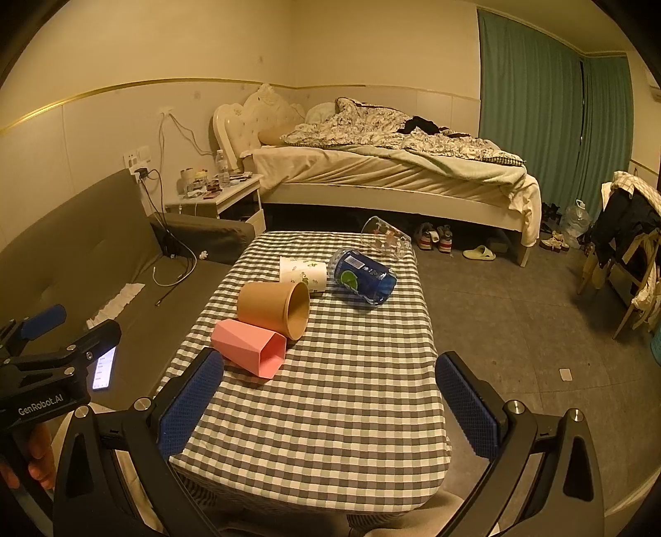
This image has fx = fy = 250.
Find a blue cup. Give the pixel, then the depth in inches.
(364, 279), 16.2 in
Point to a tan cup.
(275, 307)
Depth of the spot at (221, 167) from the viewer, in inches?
44.5 in.
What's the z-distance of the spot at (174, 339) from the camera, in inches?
24.6 in.
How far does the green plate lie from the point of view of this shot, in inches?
Not in this picture.
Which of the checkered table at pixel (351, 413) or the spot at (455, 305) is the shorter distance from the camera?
The checkered table at pixel (351, 413).
